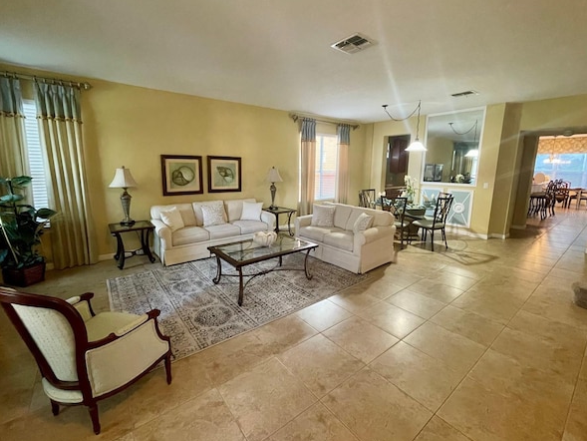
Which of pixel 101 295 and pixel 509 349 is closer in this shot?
pixel 509 349

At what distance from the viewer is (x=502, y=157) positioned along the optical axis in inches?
217

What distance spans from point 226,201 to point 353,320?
3395 mm

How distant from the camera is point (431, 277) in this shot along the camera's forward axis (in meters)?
3.71

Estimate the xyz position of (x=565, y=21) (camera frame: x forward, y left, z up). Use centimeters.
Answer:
(232, -236, 173)

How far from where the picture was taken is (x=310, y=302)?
2995mm

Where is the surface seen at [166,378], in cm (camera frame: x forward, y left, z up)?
(189, 90, -112)

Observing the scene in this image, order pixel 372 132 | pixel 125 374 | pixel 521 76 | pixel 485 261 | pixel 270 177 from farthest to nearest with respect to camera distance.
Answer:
pixel 372 132, pixel 270 177, pixel 485 261, pixel 521 76, pixel 125 374

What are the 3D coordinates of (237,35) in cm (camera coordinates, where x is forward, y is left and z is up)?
(253, 55, 182)

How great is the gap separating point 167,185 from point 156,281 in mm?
1924

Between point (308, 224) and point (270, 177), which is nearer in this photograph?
point (308, 224)

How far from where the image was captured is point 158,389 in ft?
6.02

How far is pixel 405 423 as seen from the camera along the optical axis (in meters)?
1.64

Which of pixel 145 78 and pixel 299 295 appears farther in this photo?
pixel 145 78

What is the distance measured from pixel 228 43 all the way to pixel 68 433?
11.0ft

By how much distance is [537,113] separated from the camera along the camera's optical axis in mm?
5081

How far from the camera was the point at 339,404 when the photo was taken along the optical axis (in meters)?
1.76

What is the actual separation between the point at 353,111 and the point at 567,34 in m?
3.70

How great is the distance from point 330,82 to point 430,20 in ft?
5.85

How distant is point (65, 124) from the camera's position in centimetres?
355

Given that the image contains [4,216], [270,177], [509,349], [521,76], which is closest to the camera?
[509,349]

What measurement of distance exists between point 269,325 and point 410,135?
653 cm

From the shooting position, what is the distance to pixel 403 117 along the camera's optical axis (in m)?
6.52
